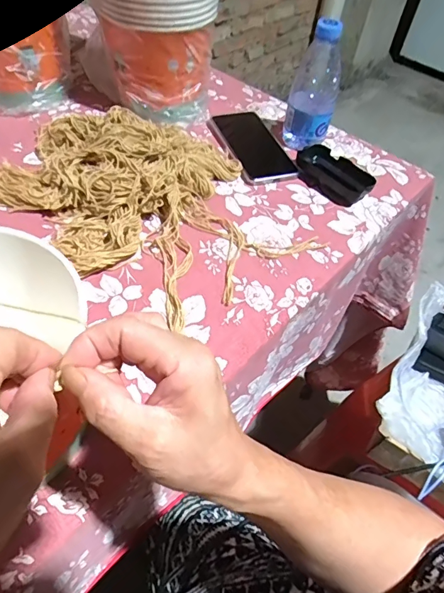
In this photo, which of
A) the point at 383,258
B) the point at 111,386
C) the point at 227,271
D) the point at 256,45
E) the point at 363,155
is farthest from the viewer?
the point at 256,45

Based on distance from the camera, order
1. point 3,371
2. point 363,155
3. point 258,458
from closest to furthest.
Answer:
point 3,371
point 258,458
point 363,155

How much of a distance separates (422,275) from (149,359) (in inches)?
63.36

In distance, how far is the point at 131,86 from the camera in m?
0.611

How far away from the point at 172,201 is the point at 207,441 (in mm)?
328

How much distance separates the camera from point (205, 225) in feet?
1.664

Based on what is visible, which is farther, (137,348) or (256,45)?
(256,45)

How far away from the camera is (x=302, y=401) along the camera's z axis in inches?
49.50

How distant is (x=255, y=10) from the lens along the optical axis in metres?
1.881

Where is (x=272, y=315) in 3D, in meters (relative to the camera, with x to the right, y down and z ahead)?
(0.052, 0.020, 0.433)

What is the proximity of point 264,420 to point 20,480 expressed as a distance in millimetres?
1107

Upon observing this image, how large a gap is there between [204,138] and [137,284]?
0.309 m

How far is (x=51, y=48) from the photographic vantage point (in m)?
0.606

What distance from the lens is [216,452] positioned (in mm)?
221

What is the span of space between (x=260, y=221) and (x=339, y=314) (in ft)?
0.625

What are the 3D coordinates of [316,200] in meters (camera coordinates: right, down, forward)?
(0.126, -0.128, 0.560)

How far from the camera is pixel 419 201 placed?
637mm

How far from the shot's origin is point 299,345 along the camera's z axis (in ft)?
1.851

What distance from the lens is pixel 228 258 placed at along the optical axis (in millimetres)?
481

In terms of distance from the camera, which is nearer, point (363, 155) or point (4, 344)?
point (4, 344)

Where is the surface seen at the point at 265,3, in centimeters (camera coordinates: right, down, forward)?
(19.8, -134.4, 193.0)

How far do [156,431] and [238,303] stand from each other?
0.243 meters

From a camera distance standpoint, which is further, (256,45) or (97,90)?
(256,45)
